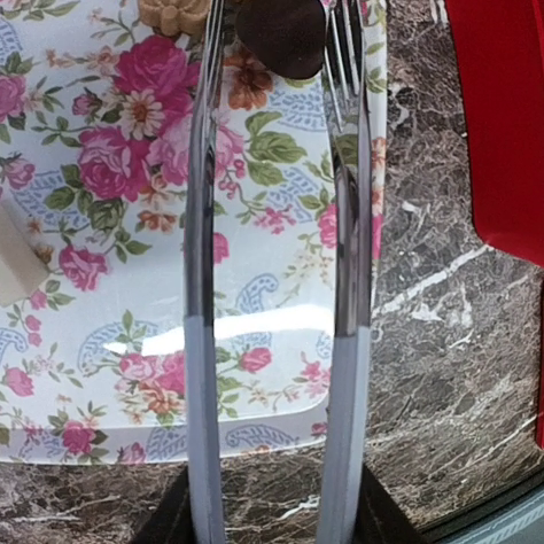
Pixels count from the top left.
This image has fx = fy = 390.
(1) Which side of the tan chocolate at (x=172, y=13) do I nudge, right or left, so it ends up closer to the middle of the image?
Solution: left
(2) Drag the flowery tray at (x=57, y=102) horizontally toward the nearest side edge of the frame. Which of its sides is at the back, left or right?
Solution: right
